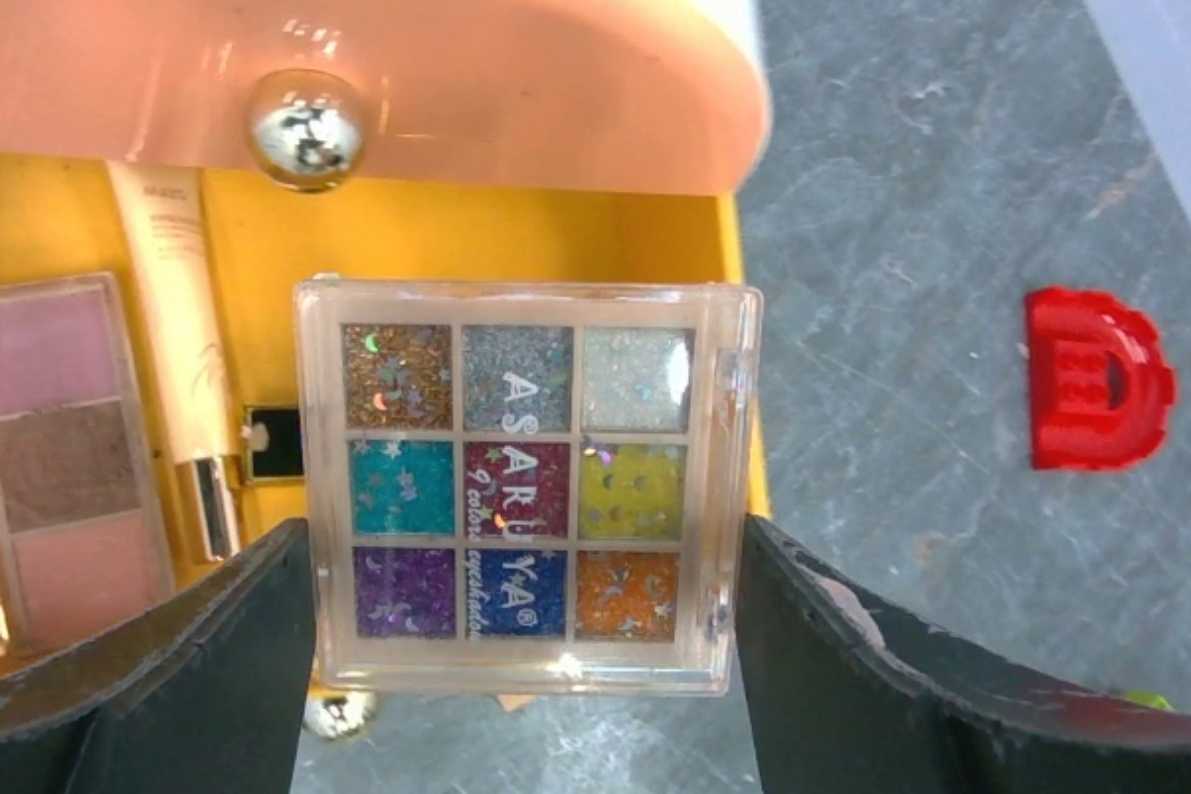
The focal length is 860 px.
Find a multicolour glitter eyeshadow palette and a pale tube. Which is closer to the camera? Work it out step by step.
Multicolour glitter eyeshadow palette: at (527, 412), depth ≈ 12.8 cm
Pale tube: at (159, 204), depth ≈ 24.1 cm
Depths: 12.8 < 24.1
Closer: multicolour glitter eyeshadow palette
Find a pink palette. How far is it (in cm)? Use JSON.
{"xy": [44, 393], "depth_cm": 23.7}
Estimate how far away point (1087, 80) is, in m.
0.486
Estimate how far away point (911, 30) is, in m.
0.458
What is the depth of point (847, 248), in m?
0.433
